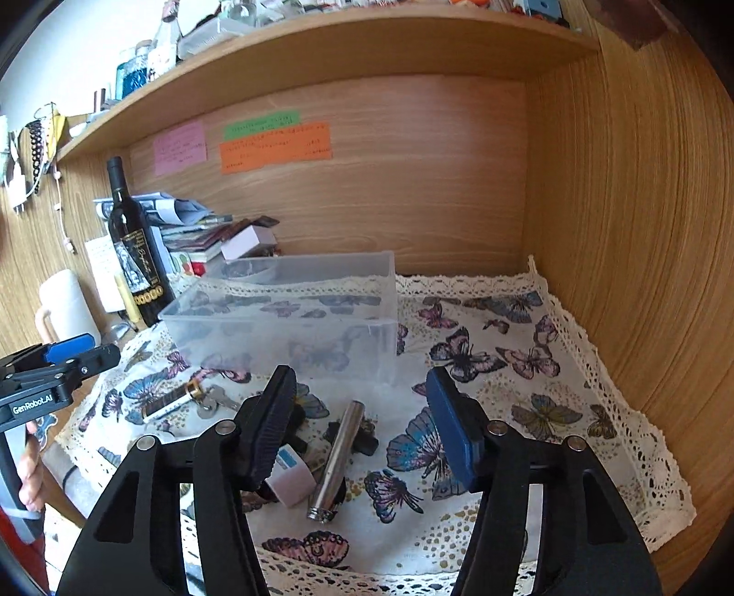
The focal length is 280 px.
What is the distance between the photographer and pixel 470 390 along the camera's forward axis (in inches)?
9.61

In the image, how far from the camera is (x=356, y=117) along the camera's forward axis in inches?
14.31

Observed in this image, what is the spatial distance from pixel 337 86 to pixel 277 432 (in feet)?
1.481

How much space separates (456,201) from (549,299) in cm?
21.1

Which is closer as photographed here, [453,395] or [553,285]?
[453,395]

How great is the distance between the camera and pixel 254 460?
6.4 cm

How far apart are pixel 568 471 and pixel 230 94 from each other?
1.613ft

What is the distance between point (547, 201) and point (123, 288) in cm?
68.8

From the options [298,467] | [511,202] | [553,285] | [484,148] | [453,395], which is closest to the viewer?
[453,395]

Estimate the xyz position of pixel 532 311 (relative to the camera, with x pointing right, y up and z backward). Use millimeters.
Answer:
(232, -9, -332)

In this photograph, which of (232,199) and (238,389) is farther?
(232,199)

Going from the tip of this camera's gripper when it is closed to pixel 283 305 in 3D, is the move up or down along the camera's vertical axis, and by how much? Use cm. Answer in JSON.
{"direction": "up", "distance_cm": 3.5}

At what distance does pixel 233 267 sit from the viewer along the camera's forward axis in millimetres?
398

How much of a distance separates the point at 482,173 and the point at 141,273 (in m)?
0.551

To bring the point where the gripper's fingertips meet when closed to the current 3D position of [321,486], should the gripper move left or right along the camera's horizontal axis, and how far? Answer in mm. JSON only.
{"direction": "left", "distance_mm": 27}

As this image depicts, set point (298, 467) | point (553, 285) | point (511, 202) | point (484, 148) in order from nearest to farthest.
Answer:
point (298, 467)
point (553, 285)
point (484, 148)
point (511, 202)

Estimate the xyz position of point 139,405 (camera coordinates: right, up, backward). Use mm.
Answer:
(-250, -114, -234)

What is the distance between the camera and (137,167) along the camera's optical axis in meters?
0.425

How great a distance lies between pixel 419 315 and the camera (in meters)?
0.358

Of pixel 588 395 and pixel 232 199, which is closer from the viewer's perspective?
pixel 588 395

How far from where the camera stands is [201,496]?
46mm

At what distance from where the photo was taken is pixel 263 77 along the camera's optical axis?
0.845ft

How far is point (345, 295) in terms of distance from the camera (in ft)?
1.338

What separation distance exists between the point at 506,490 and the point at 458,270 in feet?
1.484

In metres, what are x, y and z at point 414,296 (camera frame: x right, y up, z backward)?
(0.078, 0.011, -0.401)

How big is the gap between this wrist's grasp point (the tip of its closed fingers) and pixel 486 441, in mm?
70

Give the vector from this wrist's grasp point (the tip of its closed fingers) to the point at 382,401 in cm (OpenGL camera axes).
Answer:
(1.9, -5.1, -11.7)
